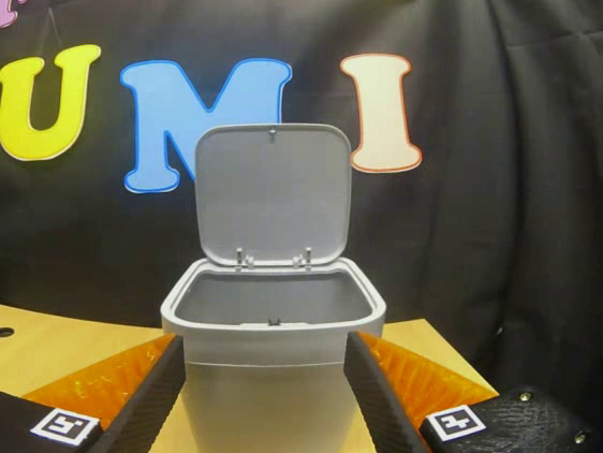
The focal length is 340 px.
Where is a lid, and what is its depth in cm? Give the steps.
Position in the image: (273, 192)
Edges: (195, 194), (351, 194)
Size in the image = 351 − 195 = 156 px
Real size ≈ 19.8 cm
Distance from the camera = focal length × real size / size in the image = 340 × 19.8 / 156 = 43.2 cm
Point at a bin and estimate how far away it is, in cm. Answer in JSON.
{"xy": [266, 402], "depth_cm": 25.7}
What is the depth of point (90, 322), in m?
0.649
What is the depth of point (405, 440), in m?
0.062
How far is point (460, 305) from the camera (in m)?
0.712
